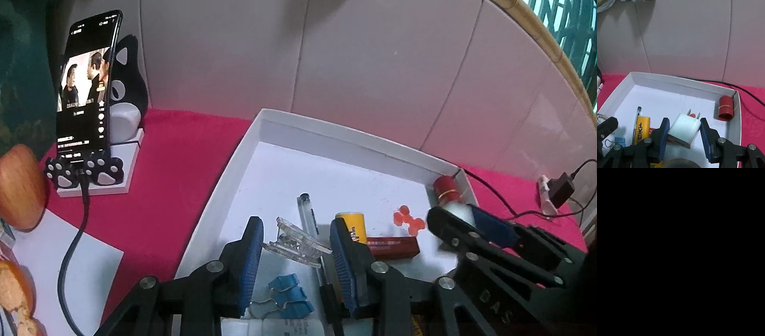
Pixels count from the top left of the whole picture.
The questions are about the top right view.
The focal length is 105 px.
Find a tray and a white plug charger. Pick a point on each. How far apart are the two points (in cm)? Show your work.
Tray: at (682, 80), depth ≈ 21.2 cm
White plug charger: at (685, 132), depth ≈ 9.6 cm
Gap across the image ≈ 6.3 cm
Depth gap = 21.2 - 9.6 = 11.6 cm
Straight-line distance = √(gap across the image² + depth gap²) = √(6.3² + 11.6²) = 13.2 cm
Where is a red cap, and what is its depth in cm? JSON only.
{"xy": [726, 110], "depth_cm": 17.1}
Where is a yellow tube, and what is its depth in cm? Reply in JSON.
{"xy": [642, 128], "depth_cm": 15.1}
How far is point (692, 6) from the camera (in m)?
0.146
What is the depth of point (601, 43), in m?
0.224
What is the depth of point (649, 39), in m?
0.210
